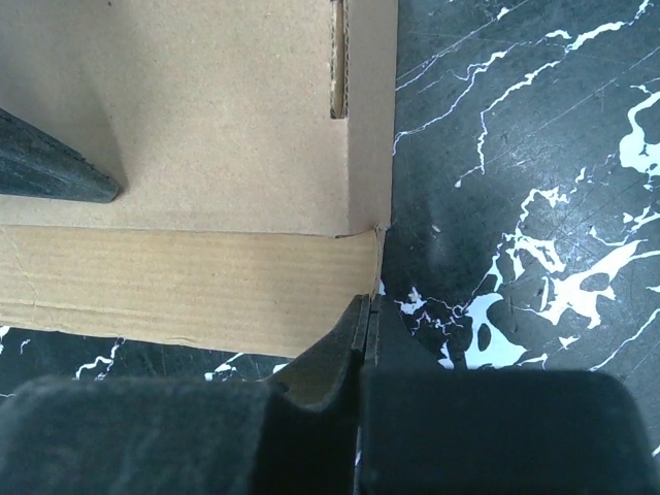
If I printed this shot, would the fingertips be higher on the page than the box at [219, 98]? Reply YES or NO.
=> NO
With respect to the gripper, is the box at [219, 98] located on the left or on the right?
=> left
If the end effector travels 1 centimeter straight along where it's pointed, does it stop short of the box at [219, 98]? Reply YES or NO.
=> YES
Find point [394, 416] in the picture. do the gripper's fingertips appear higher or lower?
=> higher
